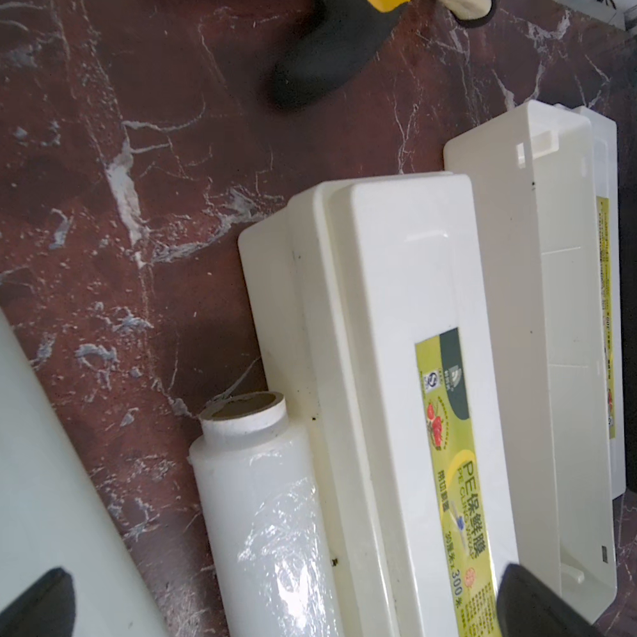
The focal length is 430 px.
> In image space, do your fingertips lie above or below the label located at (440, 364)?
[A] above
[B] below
B
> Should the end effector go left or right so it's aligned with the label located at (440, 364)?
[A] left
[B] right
B
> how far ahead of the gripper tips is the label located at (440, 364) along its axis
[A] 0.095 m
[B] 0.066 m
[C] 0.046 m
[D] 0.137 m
A
